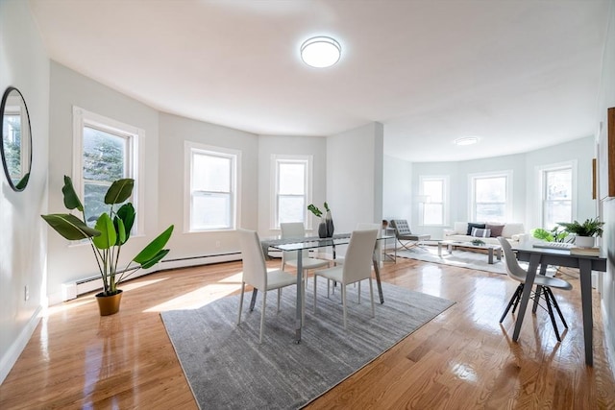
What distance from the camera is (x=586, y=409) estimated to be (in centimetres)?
135

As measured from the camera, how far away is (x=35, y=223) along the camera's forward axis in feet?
7.44

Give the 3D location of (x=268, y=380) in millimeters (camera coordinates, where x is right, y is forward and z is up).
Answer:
(-248, 1554, -1122)

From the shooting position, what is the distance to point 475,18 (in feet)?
6.26

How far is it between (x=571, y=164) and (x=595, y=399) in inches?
232

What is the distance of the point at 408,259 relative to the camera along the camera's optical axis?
17.7ft

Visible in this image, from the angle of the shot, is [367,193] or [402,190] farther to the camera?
[402,190]

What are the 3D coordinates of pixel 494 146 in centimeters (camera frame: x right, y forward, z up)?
(443, 577, 139)

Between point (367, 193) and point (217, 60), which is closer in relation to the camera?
point (217, 60)

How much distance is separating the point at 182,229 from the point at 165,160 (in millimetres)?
1191

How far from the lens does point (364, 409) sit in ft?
4.43

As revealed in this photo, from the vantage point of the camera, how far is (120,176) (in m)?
3.53

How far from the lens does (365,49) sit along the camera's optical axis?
2.31 metres

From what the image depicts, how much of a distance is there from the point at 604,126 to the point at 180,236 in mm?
5351

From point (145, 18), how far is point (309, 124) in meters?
2.90

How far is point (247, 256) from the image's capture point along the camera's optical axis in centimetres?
219

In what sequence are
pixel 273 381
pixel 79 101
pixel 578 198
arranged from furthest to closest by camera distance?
pixel 578 198 > pixel 79 101 > pixel 273 381

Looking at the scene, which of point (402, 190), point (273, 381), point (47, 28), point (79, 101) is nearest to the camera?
point (273, 381)

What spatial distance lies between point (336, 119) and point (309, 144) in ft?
3.85

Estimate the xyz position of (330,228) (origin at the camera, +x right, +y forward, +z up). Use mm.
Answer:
(273, 2945, -279)

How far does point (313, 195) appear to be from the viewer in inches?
210

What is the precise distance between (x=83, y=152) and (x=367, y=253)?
11.8 ft

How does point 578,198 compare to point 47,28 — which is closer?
point 47,28
